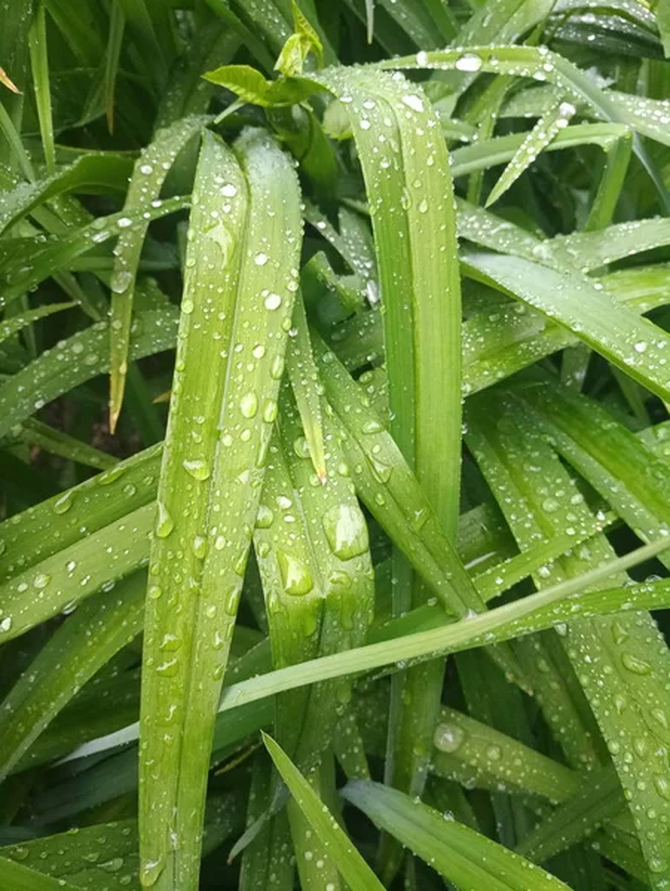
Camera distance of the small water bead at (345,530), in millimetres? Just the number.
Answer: 245
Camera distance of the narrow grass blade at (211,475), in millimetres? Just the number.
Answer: 241
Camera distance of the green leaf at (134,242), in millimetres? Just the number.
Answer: 296
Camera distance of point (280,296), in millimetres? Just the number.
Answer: 255
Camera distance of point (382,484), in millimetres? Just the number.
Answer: 256
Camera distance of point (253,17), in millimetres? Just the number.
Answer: 315
